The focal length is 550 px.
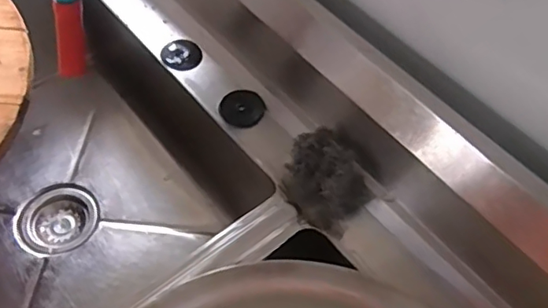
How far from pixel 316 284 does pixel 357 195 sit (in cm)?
10.8

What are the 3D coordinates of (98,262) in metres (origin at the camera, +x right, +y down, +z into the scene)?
(-0.240, 0.148, 0.746)

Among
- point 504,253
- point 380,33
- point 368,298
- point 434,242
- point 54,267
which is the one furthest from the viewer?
point 504,253

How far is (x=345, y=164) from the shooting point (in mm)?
572

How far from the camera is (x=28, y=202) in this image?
79.4 cm

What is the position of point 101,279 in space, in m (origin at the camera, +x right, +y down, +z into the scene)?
(-0.232, 0.168, 0.732)

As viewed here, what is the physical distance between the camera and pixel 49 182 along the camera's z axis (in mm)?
814

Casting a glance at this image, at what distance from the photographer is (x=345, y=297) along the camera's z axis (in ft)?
1.707

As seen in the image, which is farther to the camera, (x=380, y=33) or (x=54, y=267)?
(x=54, y=267)

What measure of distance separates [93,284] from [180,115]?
0.334 meters

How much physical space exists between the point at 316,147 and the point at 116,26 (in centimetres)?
45.6

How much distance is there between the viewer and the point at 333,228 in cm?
58.7

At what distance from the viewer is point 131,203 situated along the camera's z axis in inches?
31.77

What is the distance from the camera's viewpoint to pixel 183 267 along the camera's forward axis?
547mm

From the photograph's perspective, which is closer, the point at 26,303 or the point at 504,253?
the point at 26,303

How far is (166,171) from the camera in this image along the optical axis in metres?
0.845

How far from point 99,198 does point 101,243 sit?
0.249 ft

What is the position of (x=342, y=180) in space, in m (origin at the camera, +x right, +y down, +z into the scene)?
(0.072, 0.028, 0.570)

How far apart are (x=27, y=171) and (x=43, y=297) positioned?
203 millimetres

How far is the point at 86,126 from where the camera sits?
880 mm

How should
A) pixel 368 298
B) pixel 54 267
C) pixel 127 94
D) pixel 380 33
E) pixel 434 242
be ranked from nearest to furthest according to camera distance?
pixel 368 298 < pixel 434 242 < pixel 380 33 < pixel 54 267 < pixel 127 94

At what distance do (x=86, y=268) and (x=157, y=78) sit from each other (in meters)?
0.341

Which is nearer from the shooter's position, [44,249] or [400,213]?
[400,213]
